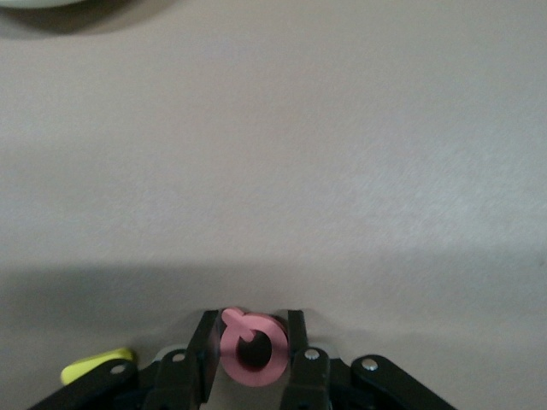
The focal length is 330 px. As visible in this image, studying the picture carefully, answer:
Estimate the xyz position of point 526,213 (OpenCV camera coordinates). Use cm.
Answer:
(12.4, 0.3, 16.1)

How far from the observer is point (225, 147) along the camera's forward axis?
0.573 feet

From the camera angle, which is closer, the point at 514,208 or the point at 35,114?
the point at 514,208

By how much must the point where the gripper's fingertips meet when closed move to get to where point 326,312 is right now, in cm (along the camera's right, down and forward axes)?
(3.6, -0.8, -0.1)

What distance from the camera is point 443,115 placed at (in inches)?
6.66

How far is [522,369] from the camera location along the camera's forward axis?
0.153 meters

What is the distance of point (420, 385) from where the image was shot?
98 mm

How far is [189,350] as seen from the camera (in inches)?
4.70

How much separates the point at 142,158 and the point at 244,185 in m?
0.058

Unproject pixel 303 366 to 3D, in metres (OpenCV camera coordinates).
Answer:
(0.009, 0.053, 0.109)

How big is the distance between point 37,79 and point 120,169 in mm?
74

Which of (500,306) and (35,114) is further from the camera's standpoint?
(35,114)

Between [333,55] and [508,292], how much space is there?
14.8cm

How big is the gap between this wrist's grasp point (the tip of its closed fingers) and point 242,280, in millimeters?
23

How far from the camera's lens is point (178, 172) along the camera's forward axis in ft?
0.573

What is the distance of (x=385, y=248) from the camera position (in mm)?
164

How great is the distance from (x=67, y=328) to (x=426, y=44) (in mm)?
240

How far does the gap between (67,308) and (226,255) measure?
8.8 centimetres

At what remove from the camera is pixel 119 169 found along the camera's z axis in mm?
177

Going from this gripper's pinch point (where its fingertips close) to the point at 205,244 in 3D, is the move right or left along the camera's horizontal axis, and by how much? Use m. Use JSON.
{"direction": "left", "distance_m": 0.025}

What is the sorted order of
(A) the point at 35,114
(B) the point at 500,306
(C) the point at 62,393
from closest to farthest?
(C) the point at 62,393 → (B) the point at 500,306 → (A) the point at 35,114

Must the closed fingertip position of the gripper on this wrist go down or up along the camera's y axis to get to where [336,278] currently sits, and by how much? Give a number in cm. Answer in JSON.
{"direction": "up", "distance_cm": 2.4}

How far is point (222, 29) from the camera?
18.2cm

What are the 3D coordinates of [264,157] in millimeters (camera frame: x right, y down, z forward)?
(-6, -25, 173)

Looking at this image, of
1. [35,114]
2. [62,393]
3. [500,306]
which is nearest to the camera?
[62,393]

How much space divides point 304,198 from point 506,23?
14.2cm
